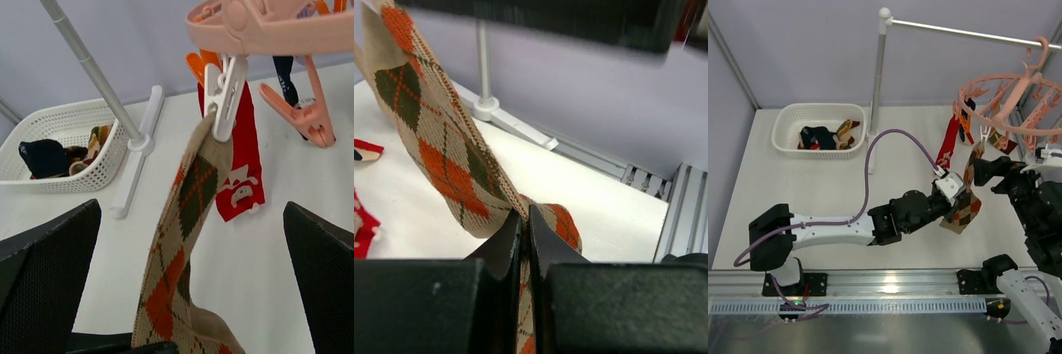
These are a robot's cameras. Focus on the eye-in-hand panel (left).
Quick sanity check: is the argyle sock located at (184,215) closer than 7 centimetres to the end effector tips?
yes
